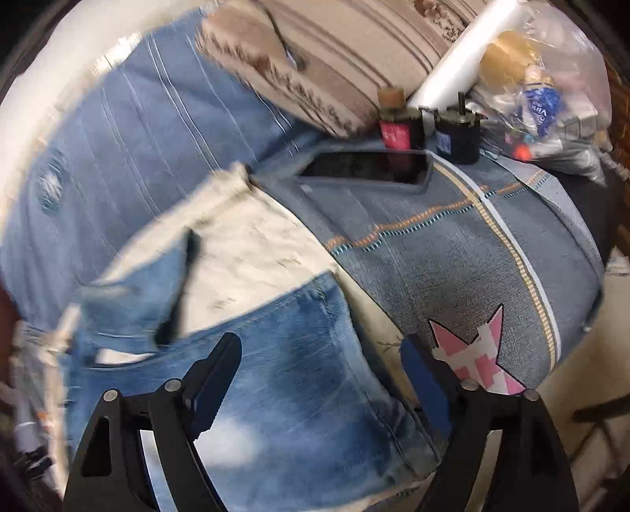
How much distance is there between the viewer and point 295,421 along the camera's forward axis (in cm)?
12.9

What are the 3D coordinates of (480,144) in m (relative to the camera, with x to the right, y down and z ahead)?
(0.217, -0.160, 0.238)

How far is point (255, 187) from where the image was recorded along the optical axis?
347 mm

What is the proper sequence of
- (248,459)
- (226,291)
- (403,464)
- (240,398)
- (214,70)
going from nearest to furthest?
(403,464) → (248,459) → (240,398) → (226,291) → (214,70)

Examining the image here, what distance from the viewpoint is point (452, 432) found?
5.0 cm

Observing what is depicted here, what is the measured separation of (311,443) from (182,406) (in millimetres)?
93

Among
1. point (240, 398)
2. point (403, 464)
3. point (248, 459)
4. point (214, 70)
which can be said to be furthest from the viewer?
point (214, 70)

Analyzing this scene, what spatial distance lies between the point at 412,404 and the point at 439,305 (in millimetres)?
72

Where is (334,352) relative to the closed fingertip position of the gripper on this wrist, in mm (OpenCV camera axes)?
(11, 21, 24)

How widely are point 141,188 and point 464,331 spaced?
1.853 feet

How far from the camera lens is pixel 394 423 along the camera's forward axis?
0.366 feet

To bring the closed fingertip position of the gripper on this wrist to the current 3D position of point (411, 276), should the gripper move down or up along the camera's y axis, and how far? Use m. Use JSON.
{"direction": "up", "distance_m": 0.027}

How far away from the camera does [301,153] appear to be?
1.295ft

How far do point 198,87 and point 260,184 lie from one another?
0.263m

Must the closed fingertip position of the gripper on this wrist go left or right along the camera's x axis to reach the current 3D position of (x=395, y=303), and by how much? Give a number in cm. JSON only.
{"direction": "right", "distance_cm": 5.7}

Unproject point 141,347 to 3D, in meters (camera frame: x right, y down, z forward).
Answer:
(-0.184, 0.087, 0.198)

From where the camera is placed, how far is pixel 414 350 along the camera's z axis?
0.093 metres

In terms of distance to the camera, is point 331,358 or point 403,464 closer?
point 403,464

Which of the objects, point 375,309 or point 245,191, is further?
point 245,191

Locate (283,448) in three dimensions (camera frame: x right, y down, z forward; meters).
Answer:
(-0.021, 0.114, 0.119)

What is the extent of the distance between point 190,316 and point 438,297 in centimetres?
23.1

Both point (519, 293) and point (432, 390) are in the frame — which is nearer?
point (432, 390)

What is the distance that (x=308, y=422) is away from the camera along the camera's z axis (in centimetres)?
12.7

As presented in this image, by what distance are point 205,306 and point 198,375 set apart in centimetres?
16.9

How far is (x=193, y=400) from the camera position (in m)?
0.062

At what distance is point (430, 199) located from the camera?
8.58 inches

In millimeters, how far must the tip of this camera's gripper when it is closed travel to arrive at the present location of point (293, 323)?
49
